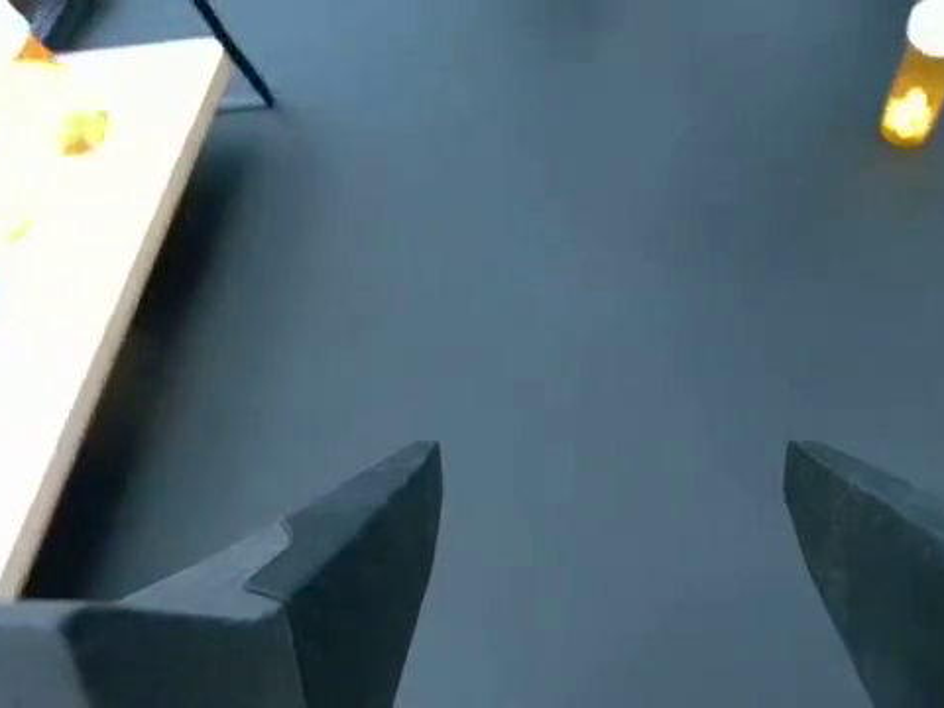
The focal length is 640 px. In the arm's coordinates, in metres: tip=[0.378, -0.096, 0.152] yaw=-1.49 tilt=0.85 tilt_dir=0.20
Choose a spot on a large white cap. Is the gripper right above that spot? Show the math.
Large white cap: pixel (941, 28)
Going straight down, the gripper lands at: (634, 601)
Offset right in the image ~ 0.146 m
Offset up in the image ~ 0.215 m
Image right, in the arm's axes = (cos(yaw), sin(yaw)) = (cos(-1.49), sin(-1.49)) = (0.081, -0.997)
Image up, in the arm's axes = (-sin(yaw), cos(yaw)) = (0.997, 0.081)
Move = offset right * image right + offset up * image up = 0.146 * (0.081, -0.997) + 0.215 * (0.997, 0.081) = (0.226, -0.128) m
New position = tip + move = (0.378, -0.096) + (0.226, -0.128) = (0.604, -0.224) m
Distance to move = sqrt(0.226**2 + (-0.128)**2) = 0.260 m
Lined up (within 0.02 m)? 0.260 >= 0.02, so no
